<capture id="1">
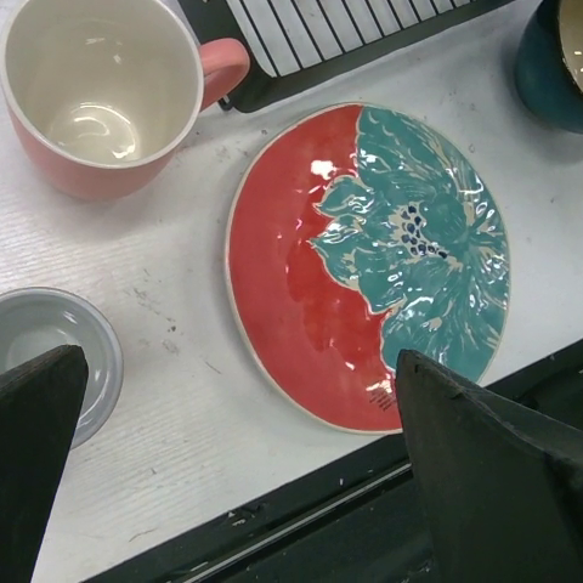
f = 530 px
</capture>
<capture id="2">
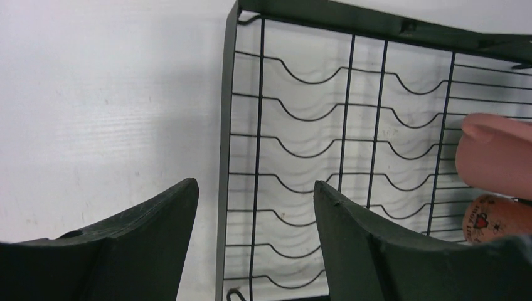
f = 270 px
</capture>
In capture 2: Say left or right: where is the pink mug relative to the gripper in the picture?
right

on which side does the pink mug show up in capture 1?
left

